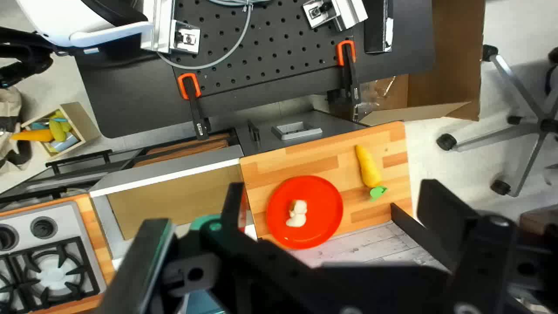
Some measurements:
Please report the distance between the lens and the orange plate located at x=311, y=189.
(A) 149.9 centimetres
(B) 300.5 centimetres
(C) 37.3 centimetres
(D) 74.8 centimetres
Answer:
(D)
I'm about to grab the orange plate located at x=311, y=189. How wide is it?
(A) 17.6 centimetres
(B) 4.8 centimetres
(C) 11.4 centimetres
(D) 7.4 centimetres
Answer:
(A)
